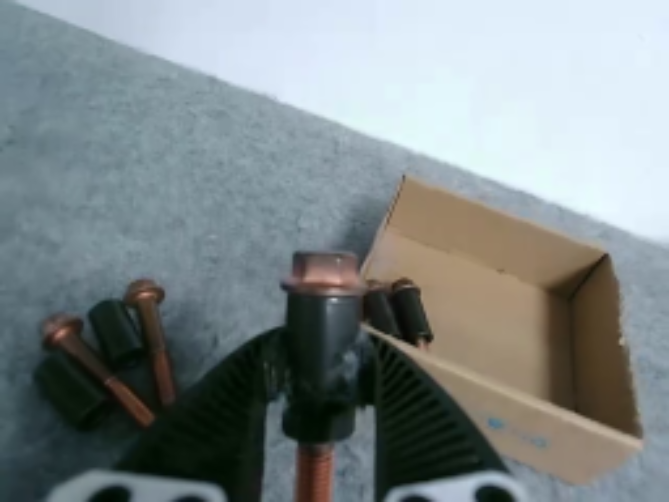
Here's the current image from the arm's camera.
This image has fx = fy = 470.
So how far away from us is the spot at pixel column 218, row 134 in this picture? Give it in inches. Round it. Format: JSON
{"estimate_in": 16}
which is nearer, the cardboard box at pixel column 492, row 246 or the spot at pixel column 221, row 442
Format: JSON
{"estimate": "spot at pixel column 221, row 442"}
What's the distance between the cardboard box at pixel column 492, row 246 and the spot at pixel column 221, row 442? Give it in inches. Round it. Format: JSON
{"estimate_in": 11}
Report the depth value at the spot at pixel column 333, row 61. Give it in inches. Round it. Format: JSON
{"estimate_in": 17}
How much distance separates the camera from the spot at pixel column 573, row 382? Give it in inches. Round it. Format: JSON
{"estimate_in": 12}
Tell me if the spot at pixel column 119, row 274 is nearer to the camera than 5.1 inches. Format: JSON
{"estimate": false}
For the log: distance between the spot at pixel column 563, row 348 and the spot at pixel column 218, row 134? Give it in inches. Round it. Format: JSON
{"estimate_in": 12}
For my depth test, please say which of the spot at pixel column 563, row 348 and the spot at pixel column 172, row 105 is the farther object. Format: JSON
{"estimate": "spot at pixel column 172, row 105"}
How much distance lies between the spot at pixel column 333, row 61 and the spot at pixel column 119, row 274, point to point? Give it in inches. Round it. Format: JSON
{"estimate_in": 11}
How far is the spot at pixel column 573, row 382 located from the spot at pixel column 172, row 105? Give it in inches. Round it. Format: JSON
{"estimate_in": 15}
